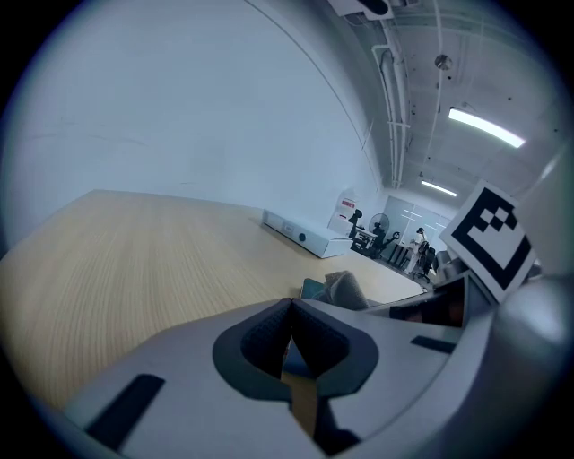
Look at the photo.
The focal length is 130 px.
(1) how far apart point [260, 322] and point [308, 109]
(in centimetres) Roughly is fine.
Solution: approximately 149 centimetres
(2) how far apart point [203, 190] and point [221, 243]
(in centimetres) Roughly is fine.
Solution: approximately 58 centimetres
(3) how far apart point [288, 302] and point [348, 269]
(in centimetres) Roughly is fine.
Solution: approximately 35 centimetres
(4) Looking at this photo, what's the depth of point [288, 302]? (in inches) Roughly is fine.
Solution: approximately 4 inches
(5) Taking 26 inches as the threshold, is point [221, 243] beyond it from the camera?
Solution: no
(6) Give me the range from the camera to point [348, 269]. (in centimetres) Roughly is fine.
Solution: approximately 39 centimetres
